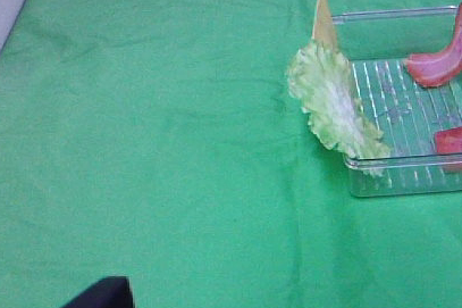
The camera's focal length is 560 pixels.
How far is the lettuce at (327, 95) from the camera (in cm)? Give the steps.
Real size ≈ 9.7 cm
Edge pixels: (305, 46), (356, 157)
Size in the image = sqrt((356 - 305)^2 + (157 - 46)^2) = 122 px
Depth = focal length * real size / size in the image = 560 * 9.7 / 122 = 44.5 cm
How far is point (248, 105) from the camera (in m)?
0.523
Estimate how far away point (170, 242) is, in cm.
42.5
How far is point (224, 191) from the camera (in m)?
0.456
